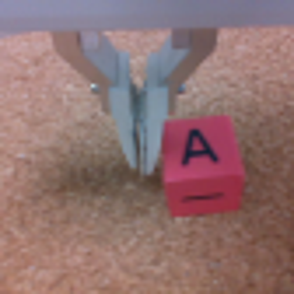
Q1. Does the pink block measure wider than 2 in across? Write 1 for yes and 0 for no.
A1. 0

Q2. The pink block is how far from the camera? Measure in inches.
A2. I'd say 6.3 in.

